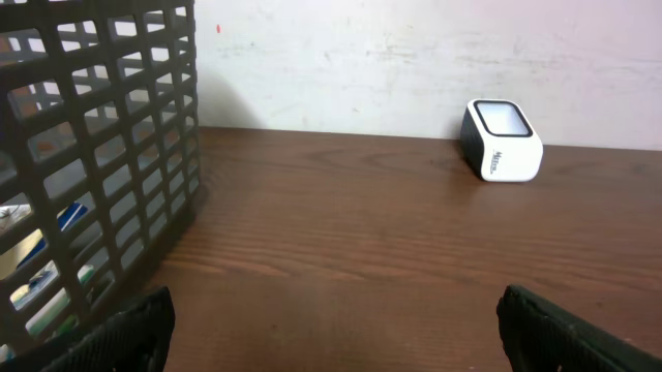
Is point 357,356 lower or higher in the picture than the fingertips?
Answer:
Point 357,356 is lower in the picture.
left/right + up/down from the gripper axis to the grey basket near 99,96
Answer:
It's 13.6 cm to the left and 3.4 cm up in the gripper's frame.
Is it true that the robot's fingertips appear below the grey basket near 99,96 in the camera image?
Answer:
Yes.
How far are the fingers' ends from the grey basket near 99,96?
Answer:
Estimated at 18.8 cm.
